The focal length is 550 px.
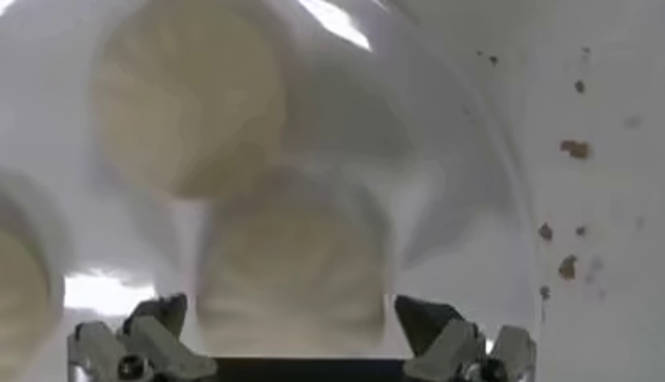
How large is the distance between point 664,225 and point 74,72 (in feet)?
0.931

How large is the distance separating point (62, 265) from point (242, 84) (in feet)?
0.366

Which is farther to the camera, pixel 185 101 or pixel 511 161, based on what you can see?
pixel 511 161

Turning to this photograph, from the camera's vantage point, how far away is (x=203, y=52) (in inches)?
8.33

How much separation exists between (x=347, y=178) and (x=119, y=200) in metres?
0.101

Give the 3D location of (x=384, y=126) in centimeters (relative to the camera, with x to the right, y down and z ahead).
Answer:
(2.2, -2.8, 24.2)

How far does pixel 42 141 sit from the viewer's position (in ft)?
0.724

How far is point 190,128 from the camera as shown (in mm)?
212

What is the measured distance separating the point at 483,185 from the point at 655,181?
0.319ft

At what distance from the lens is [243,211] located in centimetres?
24.2

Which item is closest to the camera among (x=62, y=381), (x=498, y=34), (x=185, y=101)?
(x=185, y=101)

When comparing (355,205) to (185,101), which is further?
(355,205)

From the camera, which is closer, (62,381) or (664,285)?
(62,381)

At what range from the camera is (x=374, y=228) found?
0.828ft

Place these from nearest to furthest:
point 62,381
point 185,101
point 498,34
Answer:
point 185,101 < point 62,381 < point 498,34

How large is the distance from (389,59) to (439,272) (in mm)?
98

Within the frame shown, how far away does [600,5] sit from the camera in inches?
10.78

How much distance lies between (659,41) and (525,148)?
0.278ft

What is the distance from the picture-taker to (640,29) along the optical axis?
0.278m

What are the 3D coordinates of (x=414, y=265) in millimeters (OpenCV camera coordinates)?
(37, 34, 258)

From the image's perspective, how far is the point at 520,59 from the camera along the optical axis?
0.878 feet

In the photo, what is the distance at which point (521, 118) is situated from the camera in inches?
10.59

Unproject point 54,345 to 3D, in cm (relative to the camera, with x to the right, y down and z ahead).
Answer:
(-12.2, 6.8, 23.0)
